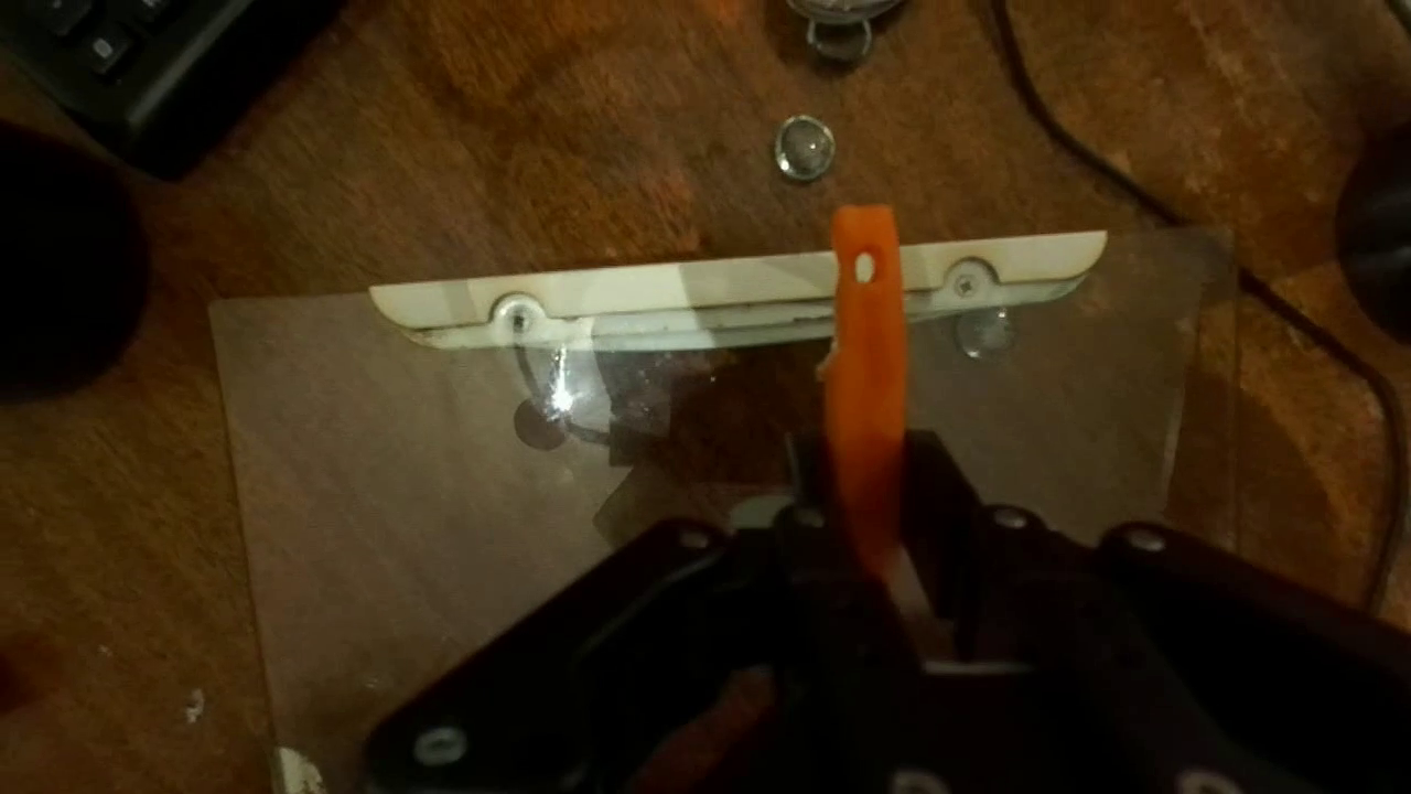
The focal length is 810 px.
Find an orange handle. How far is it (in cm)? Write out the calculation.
Position in the image: (864, 376)
Opposite edges: (825, 392), (905, 392)
Apparent span = 905 − 825 = 80 px
Real span ≈ 1.5 cm
Distance = focal length × real span / apparent span = 810 × 1.5 / 80 = 15.2 cm
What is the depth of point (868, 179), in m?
0.25
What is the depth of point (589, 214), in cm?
24.8
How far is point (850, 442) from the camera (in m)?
0.15
